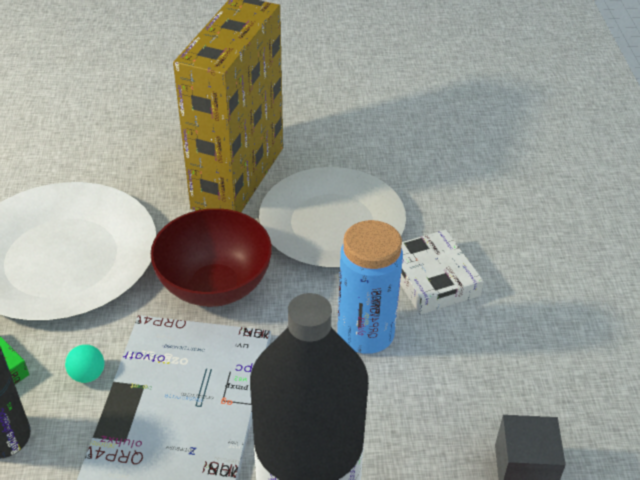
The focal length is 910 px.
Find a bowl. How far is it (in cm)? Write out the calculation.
Pixel: (211, 256)
Opposite edges: (151, 257), (270, 257)
Size in pixels = 270 − 151 = 119 px
Physical size ≈ 13.4 cm
Distance = focal length × physical size ÷ size in pixels = 910 × 13.4 ÷ 119 = 102.5 cm
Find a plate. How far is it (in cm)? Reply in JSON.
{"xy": [325, 211], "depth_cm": 114.0}
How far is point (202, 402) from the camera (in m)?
0.92
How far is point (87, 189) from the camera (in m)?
1.14
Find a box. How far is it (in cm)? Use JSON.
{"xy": [231, 104], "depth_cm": 101.8}
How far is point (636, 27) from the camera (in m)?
2.88
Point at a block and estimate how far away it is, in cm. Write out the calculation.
Pixel: (529, 448)
Opposite edges: (495, 447), (562, 447)
Size in pixels = 562 − 495 = 67 px
Physical size ≈ 6.6 cm
Distance = focal length × physical size ÷ size in pixels = 910 × 6.6 ÷ 67 = 89.6 cm
